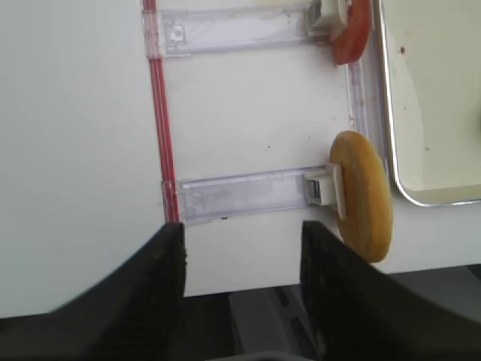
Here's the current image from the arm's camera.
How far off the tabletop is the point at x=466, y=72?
0.0 cm
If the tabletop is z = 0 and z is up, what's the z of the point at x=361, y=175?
8.4 cm
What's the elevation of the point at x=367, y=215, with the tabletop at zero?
8.9 cm
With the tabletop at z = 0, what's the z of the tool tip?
19.2 cm
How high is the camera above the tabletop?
31.2 cm
